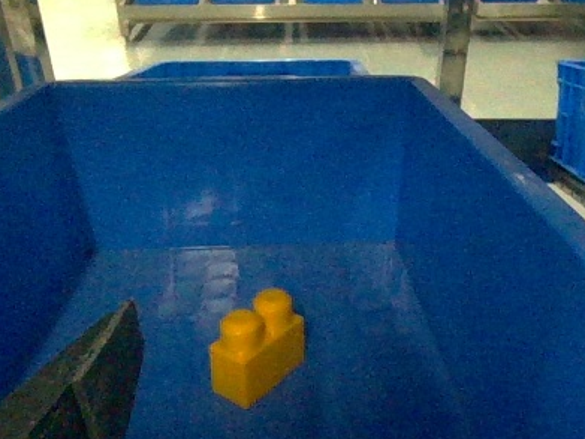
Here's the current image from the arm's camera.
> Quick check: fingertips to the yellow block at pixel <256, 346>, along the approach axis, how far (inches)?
Approx. 8.3in
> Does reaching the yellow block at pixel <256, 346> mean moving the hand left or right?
Left
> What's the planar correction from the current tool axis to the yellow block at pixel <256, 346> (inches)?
Left 2.2in and down 8.3in
